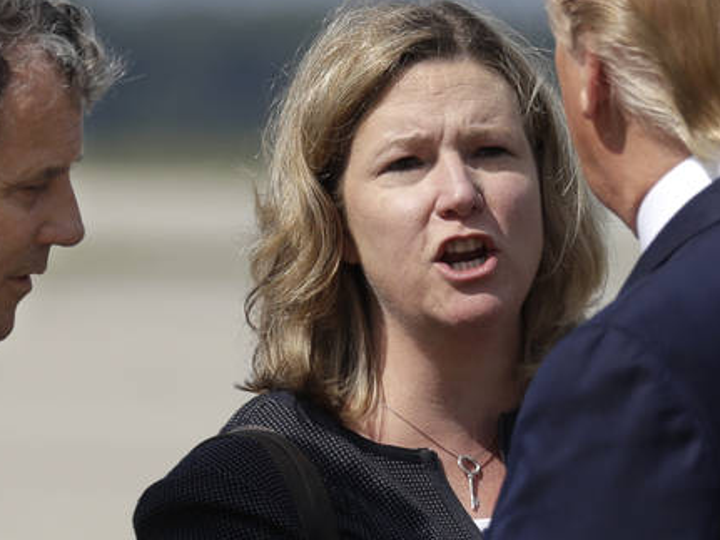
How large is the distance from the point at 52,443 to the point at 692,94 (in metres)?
29.3

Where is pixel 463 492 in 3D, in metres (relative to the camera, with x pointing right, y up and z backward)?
(0.17, -0.36, -7.17)

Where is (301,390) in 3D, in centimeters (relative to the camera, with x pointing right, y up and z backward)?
(-10, -20, -734)

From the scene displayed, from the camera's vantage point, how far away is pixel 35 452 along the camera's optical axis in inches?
1308

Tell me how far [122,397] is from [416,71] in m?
31.4

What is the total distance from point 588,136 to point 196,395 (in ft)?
110

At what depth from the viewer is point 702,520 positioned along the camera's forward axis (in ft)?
14.8

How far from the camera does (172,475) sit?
6642 mm

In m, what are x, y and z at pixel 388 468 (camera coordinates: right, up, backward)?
(0.04, -0.31, -6.98)

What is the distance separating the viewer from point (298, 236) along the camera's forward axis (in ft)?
24.4

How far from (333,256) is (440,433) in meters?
0.36

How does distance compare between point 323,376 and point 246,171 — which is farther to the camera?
point 246,171

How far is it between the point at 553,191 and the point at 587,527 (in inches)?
129

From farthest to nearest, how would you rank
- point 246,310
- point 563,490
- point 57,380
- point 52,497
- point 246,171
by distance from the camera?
point 57,380 > point 52,497 > point 246,171 > point 246,310 > point 563,490

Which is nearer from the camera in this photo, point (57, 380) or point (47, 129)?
point (47, 129)

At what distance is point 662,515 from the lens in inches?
177

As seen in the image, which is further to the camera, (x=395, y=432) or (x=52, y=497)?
(x=52, y=497)

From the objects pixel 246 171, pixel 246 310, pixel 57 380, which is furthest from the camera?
pixel 57 380

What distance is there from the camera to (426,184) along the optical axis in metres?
7.28

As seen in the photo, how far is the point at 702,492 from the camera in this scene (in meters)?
4.51

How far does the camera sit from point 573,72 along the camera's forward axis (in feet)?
16.5

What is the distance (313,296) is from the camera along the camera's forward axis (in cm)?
744

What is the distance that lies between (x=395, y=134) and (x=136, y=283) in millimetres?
56488
